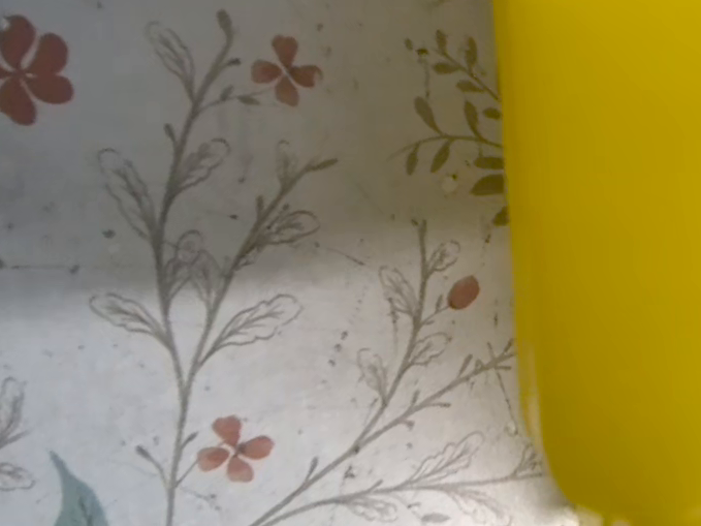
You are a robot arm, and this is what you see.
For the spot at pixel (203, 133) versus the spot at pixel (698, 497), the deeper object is the spot at pixel (203, 133).
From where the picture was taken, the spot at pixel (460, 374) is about 159 mm away.
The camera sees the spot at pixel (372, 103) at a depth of 151 mm.
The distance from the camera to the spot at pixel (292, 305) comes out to 159 mm.
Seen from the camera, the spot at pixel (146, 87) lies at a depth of 153 mm.
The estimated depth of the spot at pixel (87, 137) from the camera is 156 mm.
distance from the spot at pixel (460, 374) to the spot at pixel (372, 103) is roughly 59 mm
